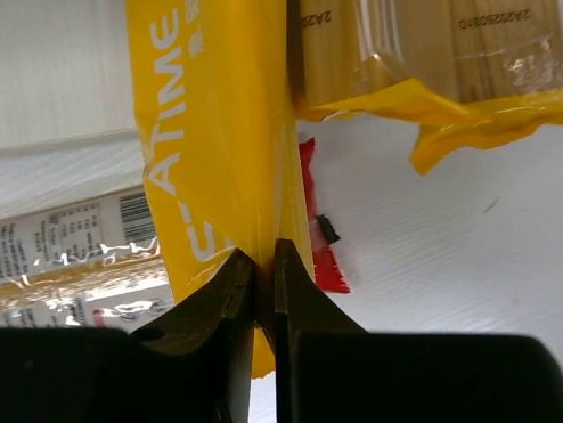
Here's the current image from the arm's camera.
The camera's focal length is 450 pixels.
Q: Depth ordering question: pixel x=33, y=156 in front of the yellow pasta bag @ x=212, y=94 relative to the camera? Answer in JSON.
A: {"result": false}
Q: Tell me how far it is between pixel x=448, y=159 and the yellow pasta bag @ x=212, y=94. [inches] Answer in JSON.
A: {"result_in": 6.9}
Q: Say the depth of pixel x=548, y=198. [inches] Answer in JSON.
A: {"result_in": 10.4}
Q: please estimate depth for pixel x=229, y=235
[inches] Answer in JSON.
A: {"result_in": 5.3}
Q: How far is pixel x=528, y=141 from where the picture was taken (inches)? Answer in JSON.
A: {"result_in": 10.4}
